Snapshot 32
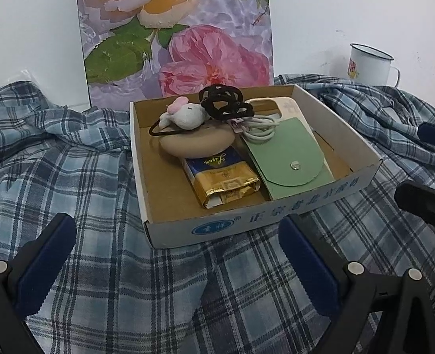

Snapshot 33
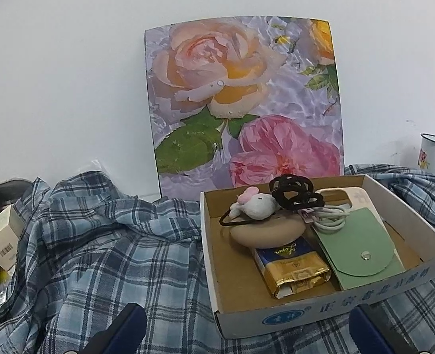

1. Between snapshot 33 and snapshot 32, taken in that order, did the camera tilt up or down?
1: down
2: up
1
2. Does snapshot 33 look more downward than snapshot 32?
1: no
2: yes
1
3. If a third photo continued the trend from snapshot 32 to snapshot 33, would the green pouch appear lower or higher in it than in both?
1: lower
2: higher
1
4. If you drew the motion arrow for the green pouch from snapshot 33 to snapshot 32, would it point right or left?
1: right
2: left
2
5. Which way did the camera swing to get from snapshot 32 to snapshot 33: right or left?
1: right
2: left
2
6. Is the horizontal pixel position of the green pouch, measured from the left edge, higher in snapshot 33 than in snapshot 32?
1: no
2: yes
2
